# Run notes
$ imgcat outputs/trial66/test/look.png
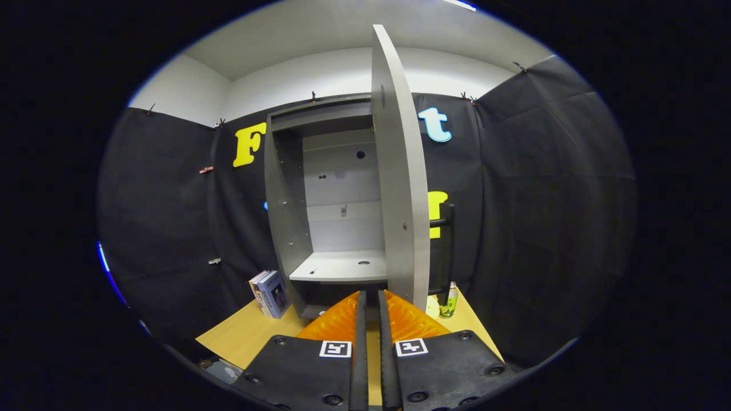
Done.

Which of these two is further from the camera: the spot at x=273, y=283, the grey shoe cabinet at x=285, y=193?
The spot at x=273, y=283
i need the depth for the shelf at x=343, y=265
650 millimetres
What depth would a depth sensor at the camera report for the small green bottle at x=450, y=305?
605 millimetres
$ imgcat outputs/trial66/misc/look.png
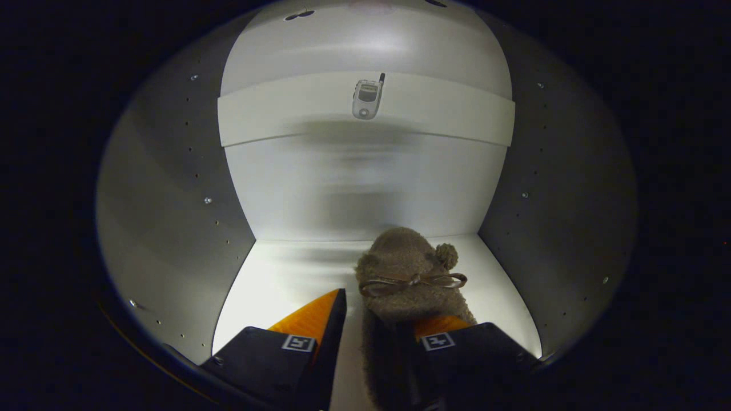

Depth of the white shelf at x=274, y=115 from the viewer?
143 millimetres
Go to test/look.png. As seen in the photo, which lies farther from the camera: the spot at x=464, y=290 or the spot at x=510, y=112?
The spot at x=464, y=290
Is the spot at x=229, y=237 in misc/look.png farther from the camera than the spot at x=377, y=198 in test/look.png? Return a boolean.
False
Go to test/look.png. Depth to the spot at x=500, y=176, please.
832 millimetres
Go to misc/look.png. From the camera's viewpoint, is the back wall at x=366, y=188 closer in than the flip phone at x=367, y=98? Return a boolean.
False
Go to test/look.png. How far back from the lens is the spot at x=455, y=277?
1051 millimetres
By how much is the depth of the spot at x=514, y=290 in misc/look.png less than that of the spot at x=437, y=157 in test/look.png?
791 millimetres
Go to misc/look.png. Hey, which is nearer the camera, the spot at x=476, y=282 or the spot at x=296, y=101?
The spot at x=296, y=101
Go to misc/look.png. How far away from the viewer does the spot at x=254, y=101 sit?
128 millimetres
